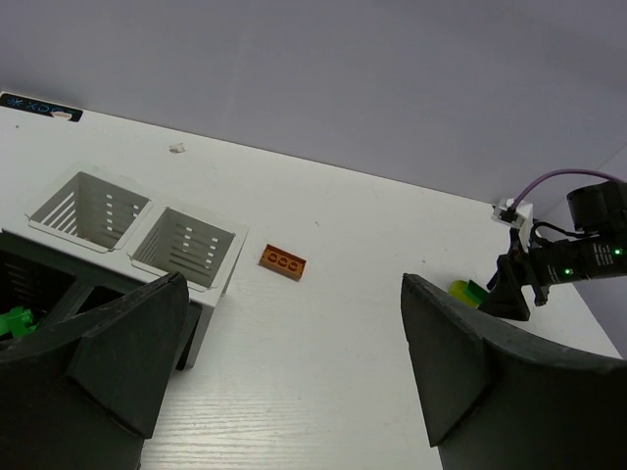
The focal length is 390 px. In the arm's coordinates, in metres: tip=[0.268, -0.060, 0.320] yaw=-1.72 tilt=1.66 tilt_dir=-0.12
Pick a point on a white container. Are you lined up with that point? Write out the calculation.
White container: at (94, 215)
Spot straight below the gripper: below the image
Error right in the image ~ -0.154 m
Error up in the image ~ 0.220 m
Image right, in the arm's axes = (cos(yaw), sin(yaw)) = (cos(-1.72), sin(-1.72)) = (-0.149, -0.989)
Image up, in the arm's axes = (-sin(yaw), cos(yaw)) = (0.989, -0.149)
Move = error right * image right + error up * image up = -0.154 * (-0.149, -0.989) + 0.220 * (0.989, -0.149) = (0.241, 0.120) m
New position = tip + move = (0.268, -0.060) + (0.241, 0.120) = (0.509, 0.060) m
Length of the move = sqrt(0.241**2 + 0.120**2) = 0.269 m
Lined up (within 0.02 m)? 0.269 >= 0.02, so no
